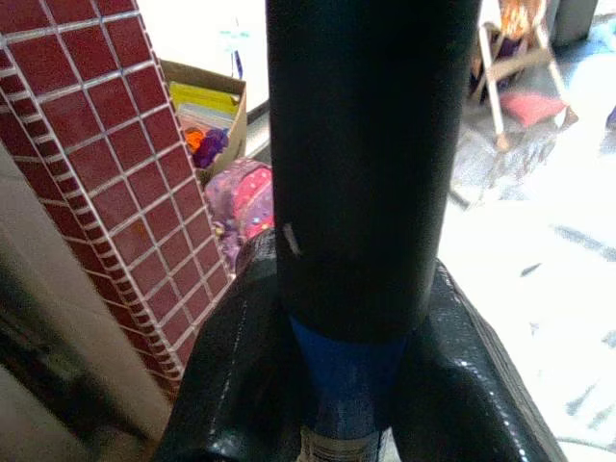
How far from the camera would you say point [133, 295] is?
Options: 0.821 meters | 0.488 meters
0.488 meters
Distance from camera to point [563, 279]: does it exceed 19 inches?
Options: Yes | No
Yes
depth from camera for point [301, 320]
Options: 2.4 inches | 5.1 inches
2.4 inches
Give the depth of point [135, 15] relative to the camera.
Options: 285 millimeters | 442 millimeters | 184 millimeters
442 millimeters
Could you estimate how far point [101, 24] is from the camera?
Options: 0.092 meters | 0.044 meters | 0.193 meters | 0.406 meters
0.406 meters
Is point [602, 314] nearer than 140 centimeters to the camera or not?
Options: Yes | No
Yes
